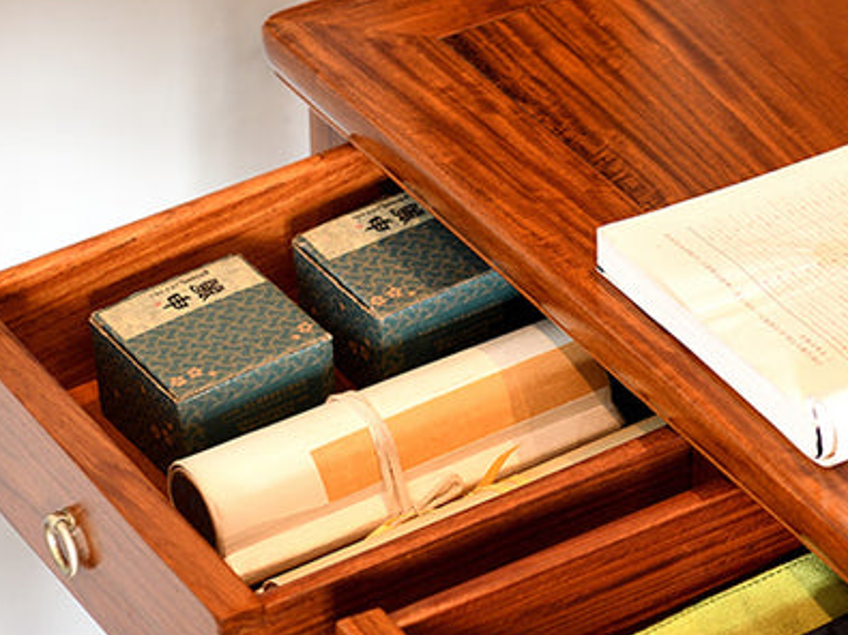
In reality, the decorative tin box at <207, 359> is 0.07m wide.
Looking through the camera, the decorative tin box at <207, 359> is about 1.54m away.
